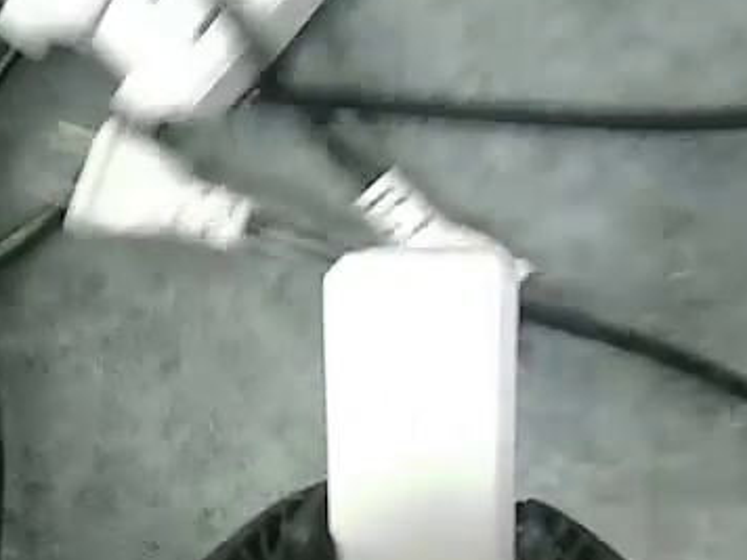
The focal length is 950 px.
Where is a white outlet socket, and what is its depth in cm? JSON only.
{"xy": [422, 447], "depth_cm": 11.9}
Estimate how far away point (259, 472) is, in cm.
23.1
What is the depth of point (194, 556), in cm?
23.2
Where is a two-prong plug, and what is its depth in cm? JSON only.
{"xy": [137, 191], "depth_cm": 21.5}
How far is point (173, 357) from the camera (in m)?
0.233
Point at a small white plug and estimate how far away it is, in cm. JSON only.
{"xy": [403, 206], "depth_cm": 21.7}
